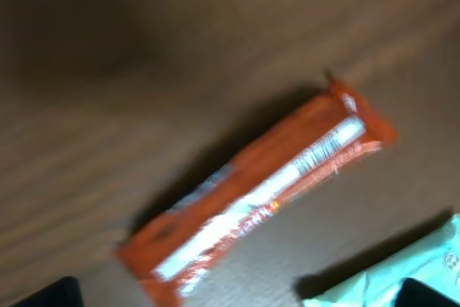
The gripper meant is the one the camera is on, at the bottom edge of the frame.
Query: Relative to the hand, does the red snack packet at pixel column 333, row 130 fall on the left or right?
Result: right
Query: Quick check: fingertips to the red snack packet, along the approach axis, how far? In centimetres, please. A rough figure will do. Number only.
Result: 12
